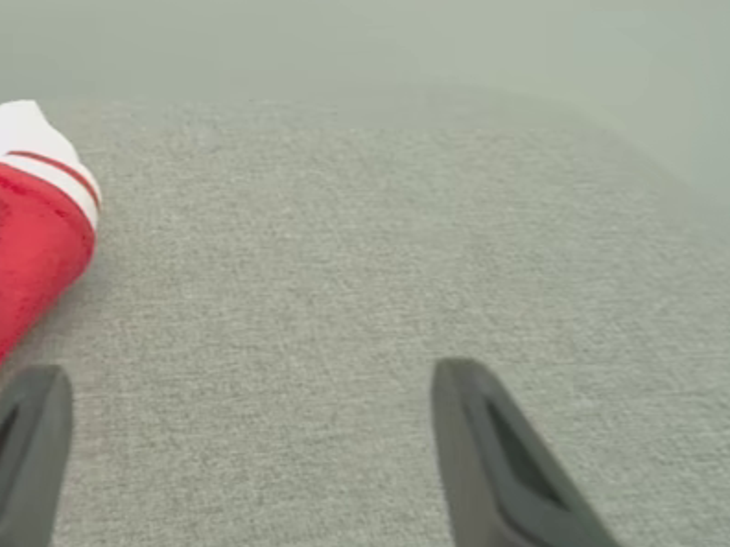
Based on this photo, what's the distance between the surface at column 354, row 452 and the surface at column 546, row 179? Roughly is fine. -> Approximately 20 cm.
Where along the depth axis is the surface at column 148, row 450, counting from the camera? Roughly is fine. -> Approximately 23 cm.
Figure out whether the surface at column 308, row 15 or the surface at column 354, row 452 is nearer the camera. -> The surface at column 354, row 452.
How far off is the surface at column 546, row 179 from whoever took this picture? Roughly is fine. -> Approximately 41 cm.
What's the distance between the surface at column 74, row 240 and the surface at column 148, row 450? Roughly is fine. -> Approximately 7 cm.
